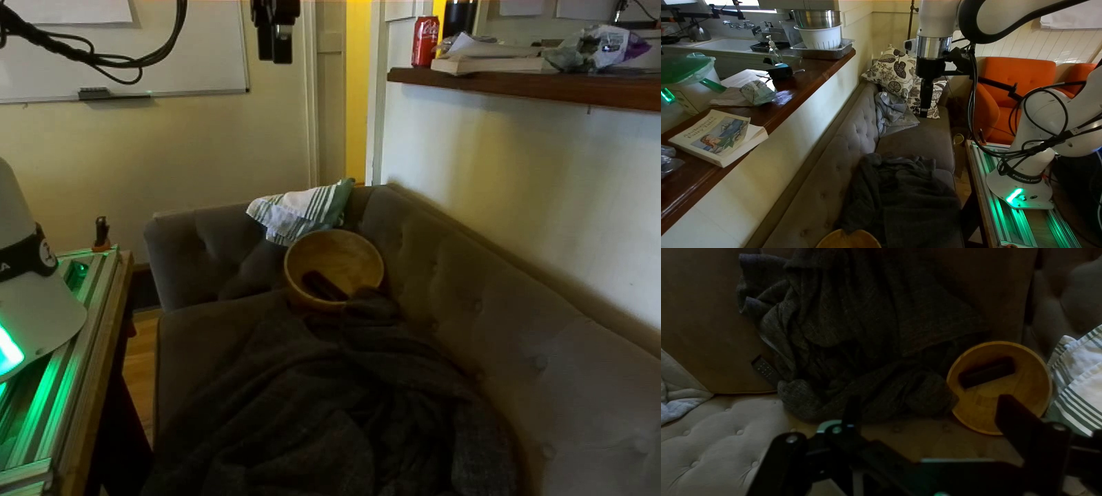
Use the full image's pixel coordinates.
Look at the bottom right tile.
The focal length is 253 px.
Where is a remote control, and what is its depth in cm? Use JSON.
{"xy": [765, 370], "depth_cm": 81.7}
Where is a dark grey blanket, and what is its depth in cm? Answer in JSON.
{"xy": [854, 324], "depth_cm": 69.7}
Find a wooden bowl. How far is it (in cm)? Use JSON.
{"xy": [1029, 389], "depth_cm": 73.8}
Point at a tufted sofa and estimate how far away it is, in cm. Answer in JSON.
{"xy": [722, 440], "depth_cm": 75.7}
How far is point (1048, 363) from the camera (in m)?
0.67
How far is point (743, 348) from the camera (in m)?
0.79
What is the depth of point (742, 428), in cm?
79.5
